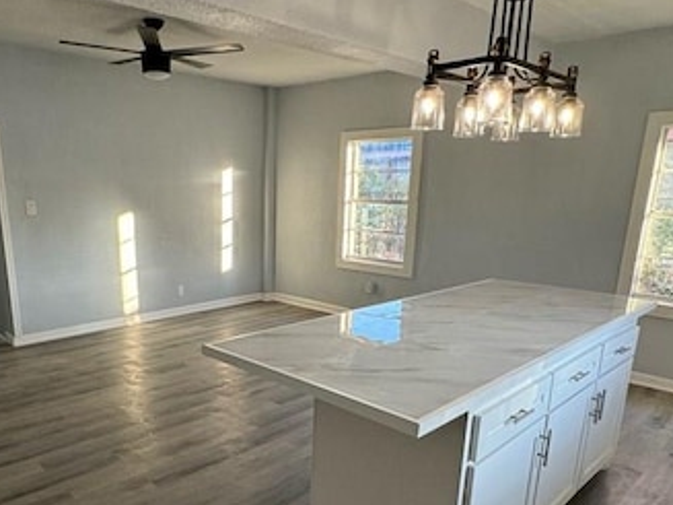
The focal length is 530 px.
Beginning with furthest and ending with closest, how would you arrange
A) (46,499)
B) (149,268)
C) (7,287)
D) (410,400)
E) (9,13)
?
(149,268), (7,287), (9,13), (46,499), (410,400)

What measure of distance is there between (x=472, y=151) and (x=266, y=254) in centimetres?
297

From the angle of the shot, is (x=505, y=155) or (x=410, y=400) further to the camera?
(x=505, y=155)

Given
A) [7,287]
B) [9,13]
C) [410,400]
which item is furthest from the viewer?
[7,287]

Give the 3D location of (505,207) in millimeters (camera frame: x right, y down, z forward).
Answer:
(1436, -348, 5021)

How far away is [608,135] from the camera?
177 inches

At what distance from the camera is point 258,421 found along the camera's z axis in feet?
10.9

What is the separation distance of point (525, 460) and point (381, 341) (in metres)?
0.70

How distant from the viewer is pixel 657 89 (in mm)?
4306

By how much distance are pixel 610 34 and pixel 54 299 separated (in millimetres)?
5189

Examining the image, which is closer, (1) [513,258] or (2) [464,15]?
(2) [464,15]

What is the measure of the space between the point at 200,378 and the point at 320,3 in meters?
2.74

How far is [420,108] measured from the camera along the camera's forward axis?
2.24 m

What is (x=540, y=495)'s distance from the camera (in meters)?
2.21

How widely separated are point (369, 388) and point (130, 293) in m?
4.69

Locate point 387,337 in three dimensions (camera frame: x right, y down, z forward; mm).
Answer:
(188, 348, 2121)

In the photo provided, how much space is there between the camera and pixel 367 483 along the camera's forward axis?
186cm

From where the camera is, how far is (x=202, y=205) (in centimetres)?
624

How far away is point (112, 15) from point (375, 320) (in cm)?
287

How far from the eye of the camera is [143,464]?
105 inches

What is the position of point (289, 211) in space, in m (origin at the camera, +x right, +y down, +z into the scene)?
(-0.65, -0.47, 6.79)

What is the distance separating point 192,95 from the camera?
5.99 meters

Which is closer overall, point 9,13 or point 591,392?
point 591,392
